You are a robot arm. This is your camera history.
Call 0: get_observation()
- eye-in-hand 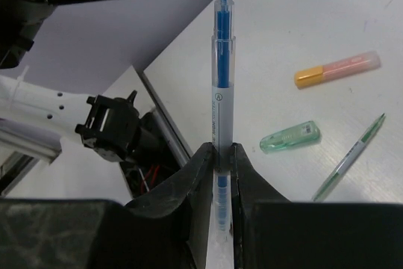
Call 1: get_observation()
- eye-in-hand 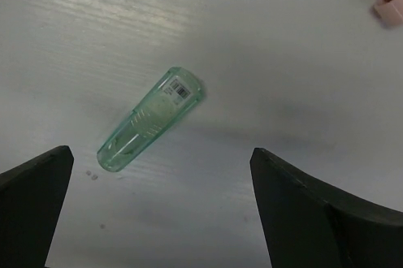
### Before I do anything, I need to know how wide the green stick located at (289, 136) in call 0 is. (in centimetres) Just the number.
2.7

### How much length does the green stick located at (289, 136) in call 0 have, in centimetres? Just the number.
8.7

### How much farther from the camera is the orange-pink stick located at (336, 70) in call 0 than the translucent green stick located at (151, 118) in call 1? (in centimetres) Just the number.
20.9

